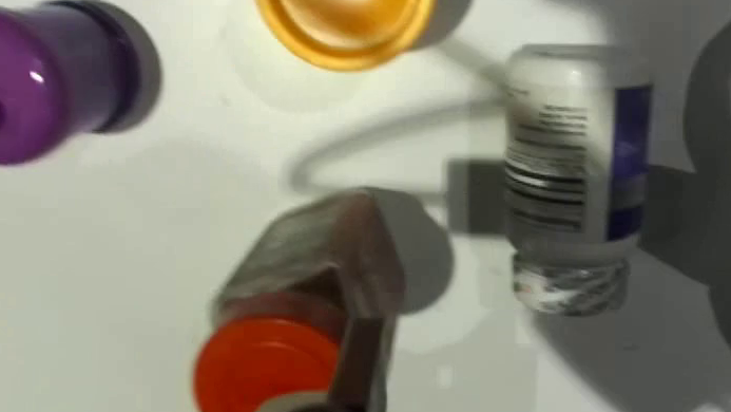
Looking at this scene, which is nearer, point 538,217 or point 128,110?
point 538,217

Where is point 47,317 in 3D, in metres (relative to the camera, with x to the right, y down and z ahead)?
(-0.129, 0.046, 0.332)

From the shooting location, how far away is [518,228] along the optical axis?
9.91 inches

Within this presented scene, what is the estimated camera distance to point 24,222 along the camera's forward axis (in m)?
0.32

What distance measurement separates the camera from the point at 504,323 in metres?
0.30

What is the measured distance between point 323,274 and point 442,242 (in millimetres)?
87

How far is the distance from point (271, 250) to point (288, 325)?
0.193 feet

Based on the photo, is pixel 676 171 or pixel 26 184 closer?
pixel 676 171

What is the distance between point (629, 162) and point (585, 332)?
9.3 cm

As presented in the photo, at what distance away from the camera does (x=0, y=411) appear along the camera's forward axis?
351 mm

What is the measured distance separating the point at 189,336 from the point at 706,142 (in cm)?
21.7

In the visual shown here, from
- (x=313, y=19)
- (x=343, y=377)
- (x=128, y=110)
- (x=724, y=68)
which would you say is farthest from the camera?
(x=128, y=110)

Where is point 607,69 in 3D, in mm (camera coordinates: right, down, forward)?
(71, -40, 224)

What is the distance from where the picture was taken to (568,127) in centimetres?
22.9

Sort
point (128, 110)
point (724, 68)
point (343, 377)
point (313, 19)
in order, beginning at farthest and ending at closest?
point (128, 110), point (724, 68), point (313, 19), point (343, 377)

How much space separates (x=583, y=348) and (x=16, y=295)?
9.10 inches

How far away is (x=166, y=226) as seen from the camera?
31.1 centimetres

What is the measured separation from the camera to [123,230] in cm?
31.4

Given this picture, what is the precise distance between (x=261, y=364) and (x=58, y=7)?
0.14 m

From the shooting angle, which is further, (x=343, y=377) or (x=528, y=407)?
(x=528, y=407)

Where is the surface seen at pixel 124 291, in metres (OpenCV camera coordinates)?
(-0.096, 0.035, 0.323)

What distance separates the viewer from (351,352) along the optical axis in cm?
13.8

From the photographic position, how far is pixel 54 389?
343 millimetres
